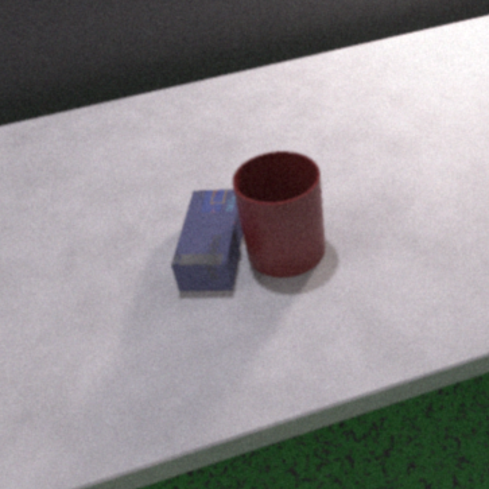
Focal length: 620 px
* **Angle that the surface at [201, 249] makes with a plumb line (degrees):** 90
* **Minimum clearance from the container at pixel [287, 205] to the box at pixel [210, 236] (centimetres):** 0.8
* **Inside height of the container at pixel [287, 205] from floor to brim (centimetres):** 9.5
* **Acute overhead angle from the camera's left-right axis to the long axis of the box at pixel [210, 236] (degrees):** 83
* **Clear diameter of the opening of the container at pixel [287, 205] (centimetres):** 8.4
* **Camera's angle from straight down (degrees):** 48
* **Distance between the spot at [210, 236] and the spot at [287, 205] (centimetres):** 10.8
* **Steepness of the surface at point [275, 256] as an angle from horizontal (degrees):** 89
